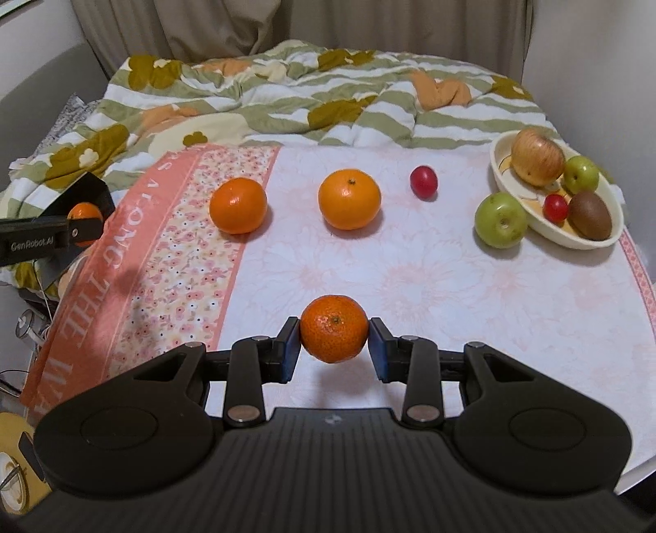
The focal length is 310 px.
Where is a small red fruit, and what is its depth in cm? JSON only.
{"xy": [422, 178], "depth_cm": 30.3}
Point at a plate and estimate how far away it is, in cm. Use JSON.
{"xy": [531, 197], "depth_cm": 30.6}
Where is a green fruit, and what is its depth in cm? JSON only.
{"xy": [499, 219], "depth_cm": 24.4}
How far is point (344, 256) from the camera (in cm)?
27.7
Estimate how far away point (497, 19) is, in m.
0.948
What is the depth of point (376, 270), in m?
0.266
